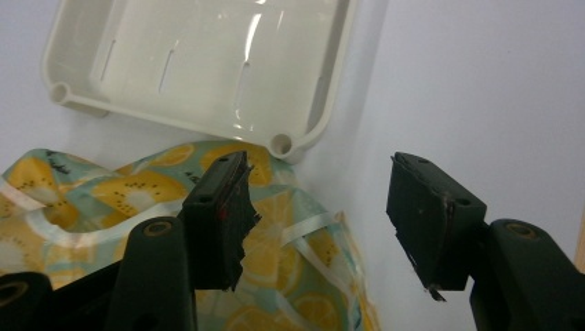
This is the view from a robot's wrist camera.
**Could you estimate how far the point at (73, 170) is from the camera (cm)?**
I'd estimate 16.8 cm.

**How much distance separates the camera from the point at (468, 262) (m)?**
The camera is 0.075 m from the point at (468, 262).

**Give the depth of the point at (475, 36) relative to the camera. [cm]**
It's 19.8 cm away.

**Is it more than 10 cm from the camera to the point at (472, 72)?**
Yes.

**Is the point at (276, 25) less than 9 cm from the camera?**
No.

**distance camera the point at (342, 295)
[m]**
I'd estimate 0.158 m.

